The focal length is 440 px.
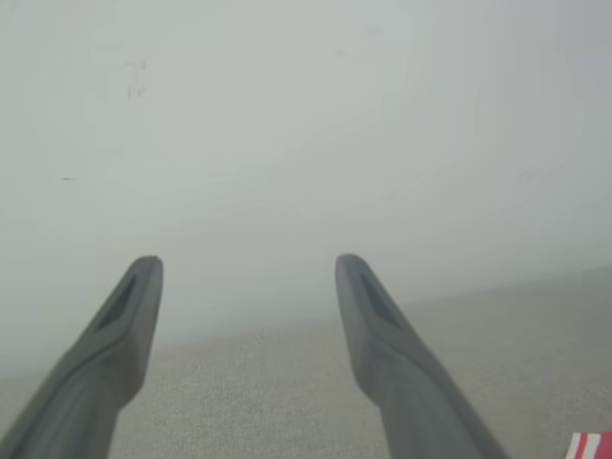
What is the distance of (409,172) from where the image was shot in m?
0.636

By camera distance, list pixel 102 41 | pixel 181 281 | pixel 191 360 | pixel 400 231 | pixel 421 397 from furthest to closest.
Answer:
pixel 400 231 > pixel 181 281 > pixel 102 41 > pixel 191 360 > pixel 421 397

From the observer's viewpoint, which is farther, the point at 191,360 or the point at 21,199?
the point at 21,199

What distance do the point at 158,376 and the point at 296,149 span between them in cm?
33.2

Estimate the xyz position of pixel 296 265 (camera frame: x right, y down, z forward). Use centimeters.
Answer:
(-1.5, 5.2, 64.1)

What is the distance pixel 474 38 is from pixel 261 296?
1.494 feet

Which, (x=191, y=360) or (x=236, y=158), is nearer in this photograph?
(x=191, y=360)

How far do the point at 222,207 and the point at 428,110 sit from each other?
1.012 ft

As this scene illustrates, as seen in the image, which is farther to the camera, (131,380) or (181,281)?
(181,281)

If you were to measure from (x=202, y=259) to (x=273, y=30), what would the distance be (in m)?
0.309

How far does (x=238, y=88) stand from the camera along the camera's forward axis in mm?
542

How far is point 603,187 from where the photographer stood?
2.398 ft

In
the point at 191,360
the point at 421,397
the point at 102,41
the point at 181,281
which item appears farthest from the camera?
the point at 181,281

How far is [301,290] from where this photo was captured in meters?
0.657

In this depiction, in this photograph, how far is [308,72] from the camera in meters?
0.556

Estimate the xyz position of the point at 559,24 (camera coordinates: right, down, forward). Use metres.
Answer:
(0.344, -0.279, 0.622)

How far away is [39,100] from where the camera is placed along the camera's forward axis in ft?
1.605

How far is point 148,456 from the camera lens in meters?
0.305

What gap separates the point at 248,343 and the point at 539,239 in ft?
1.736

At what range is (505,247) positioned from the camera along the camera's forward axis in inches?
28.44

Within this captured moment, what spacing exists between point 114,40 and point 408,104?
38.0 cm

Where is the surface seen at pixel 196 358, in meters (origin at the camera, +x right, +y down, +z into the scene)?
(-0.109, 0.128, 0.423)

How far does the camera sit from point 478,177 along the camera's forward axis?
0.667m
